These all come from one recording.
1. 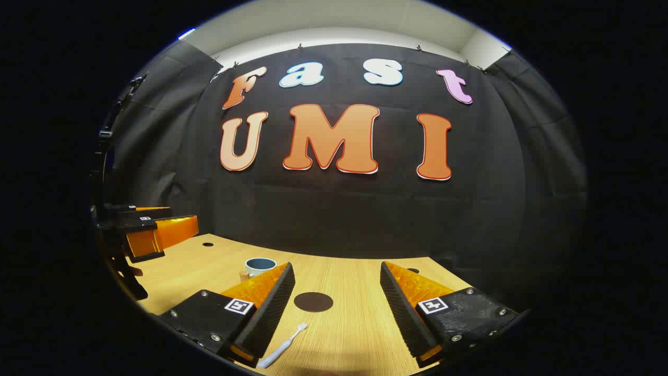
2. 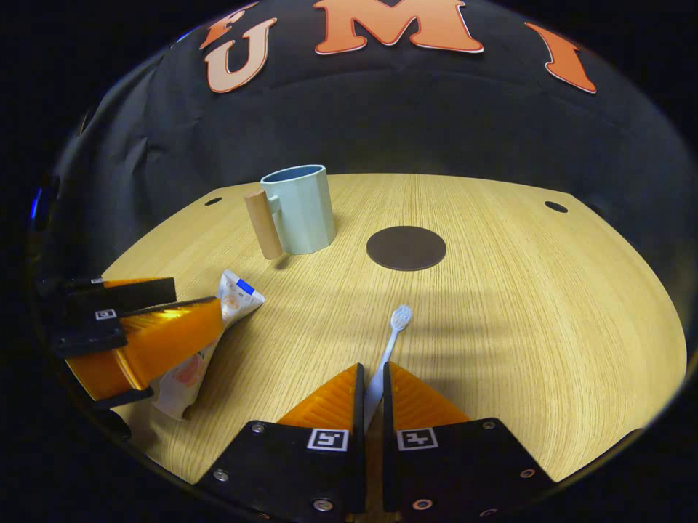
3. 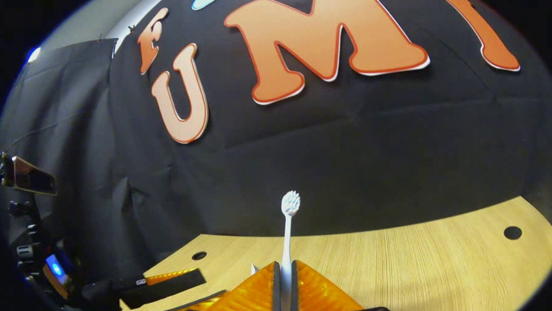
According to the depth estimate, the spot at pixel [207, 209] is 59.4 cm from the camera.
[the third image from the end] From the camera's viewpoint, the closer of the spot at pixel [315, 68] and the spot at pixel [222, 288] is the spot at pixel [222, 288].
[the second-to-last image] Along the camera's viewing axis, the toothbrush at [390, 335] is 16.5 cm out.
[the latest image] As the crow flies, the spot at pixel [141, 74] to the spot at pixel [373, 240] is 96.4 cm.
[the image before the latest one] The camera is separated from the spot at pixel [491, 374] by 12.1 cm.
